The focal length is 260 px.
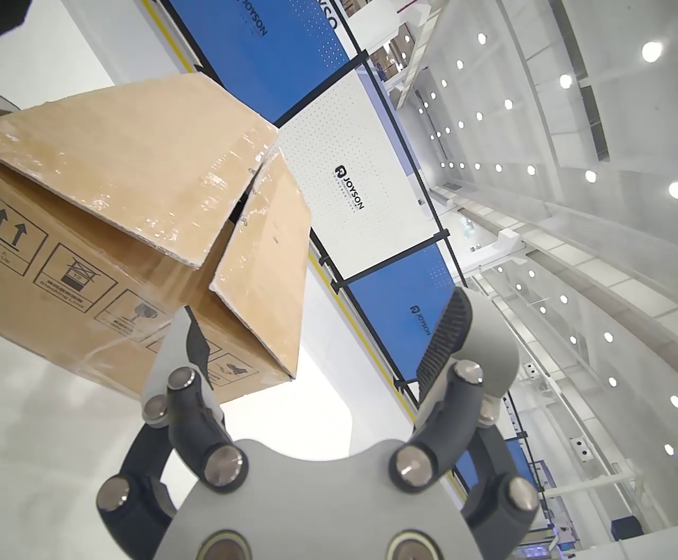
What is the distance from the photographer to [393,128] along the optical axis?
1991 millimetres

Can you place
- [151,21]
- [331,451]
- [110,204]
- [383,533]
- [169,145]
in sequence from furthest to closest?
1. [151,21]
2. [331,451]
3. [169,145]
4. [110,204]
5. [383,533]

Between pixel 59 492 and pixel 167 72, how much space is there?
2.314 m

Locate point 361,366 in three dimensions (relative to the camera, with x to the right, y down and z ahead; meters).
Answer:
(0.312, 0.754, 2.402)

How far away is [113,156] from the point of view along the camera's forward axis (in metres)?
0.141

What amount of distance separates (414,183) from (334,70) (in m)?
1.089

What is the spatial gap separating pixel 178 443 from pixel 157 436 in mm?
23

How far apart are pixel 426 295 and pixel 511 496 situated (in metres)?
2.767

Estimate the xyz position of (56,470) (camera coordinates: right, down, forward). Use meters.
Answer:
(-0.217, 0.146, 0.192)

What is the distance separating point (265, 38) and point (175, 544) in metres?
2.645

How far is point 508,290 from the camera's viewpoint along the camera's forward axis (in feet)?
21.061

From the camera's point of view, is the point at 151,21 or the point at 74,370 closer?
the point at 74,370

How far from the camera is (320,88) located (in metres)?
1.923

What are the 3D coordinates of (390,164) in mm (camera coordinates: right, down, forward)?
(535, -1022, 2123)

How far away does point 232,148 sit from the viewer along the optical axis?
23.7cm

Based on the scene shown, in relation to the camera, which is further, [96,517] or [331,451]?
[331,451]

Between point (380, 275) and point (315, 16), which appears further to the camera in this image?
point (380, 275)

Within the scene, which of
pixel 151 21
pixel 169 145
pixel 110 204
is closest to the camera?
pixel 110 204

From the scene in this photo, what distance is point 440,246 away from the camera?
2514mm

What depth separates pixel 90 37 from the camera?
1142 mm

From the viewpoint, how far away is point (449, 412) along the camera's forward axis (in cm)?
6.9

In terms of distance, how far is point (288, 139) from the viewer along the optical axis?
83.99 inches

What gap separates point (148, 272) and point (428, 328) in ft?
9.742
